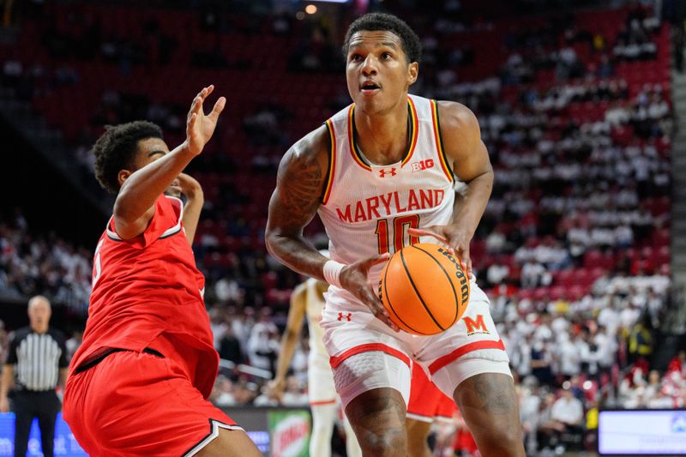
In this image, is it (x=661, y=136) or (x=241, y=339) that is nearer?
(x=241, y=339)

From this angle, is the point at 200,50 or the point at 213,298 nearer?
the point at 213,298

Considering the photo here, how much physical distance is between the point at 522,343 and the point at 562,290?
9.20 ft

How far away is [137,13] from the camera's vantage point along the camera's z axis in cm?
2548

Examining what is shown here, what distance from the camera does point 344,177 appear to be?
13.4 feet

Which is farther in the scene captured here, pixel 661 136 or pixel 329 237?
pixel 661 136

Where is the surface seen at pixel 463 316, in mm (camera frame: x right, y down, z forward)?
(548, 401, 4125)

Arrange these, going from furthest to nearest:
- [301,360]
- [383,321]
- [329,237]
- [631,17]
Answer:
[631,17], [301,360], [329,237], [383,321]

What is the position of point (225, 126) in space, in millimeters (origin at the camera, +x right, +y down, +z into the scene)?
(-3115, -2716, 24156)

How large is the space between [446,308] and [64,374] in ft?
19.9

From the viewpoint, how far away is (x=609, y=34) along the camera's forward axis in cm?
2525

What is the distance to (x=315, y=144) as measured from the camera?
411 cm

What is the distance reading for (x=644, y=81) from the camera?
2339cm

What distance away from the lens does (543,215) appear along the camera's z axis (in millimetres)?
20906

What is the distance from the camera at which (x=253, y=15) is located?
26.9 m

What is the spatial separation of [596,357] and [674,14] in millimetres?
7972

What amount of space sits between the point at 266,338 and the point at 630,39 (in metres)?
13.5

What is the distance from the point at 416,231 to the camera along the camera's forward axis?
148 inches

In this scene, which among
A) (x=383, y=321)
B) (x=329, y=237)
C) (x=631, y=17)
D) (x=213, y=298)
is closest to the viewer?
(x=383, y=321)

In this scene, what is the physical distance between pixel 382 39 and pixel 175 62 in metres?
21.7

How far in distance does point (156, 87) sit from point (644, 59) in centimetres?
1283

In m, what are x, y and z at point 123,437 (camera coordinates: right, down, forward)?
(-0.84, 0.80, 3.47)

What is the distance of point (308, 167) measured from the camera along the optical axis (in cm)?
408
